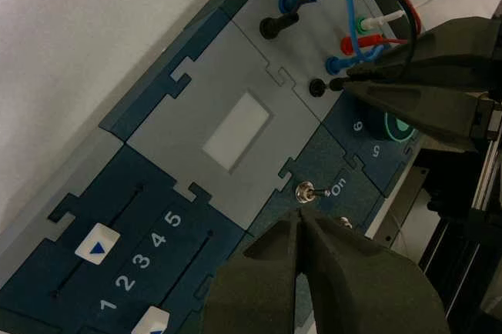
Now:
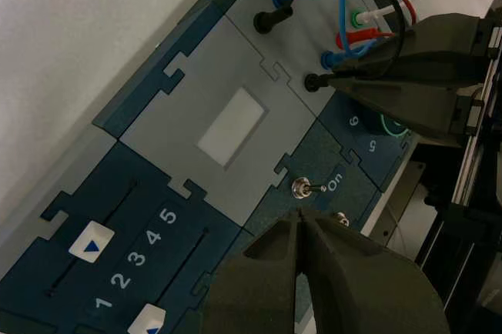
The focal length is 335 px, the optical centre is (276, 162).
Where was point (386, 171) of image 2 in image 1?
[390, 176]
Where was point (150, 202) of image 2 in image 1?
[155, 204]
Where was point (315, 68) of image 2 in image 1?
[320, 73]
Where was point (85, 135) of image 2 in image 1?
[93, 138]
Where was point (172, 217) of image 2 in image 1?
[177, 220]
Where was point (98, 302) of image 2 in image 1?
[103, 303]
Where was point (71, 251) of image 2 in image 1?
[77, 252]
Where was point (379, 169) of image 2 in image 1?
[383, 174]
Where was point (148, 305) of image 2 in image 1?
[152, 308]
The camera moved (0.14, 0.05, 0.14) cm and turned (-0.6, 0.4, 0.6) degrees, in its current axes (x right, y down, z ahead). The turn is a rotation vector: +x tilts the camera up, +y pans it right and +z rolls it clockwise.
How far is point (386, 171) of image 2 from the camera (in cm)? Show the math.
In image 1: (390, 176)
Lens distortion: small
Without the rotation = (390, 176) rotated by (0.6, -0.4, -0.6) degrees = (387, 171)
Parallax in x = 387 - 386 = 1 px, too small to triangulate
Depth ≈ 30.4 cm
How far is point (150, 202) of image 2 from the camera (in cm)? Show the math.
In image 1: (155, 204)
Lens distortion: small
Without the rotation = (155, 204) rotated by (0.6, -0.4, -0.6) degrees = (153, 202)
Parallax in x = 153 - 150 = 3 px, too small to triangulate
Depth ≈ 19.3 cm
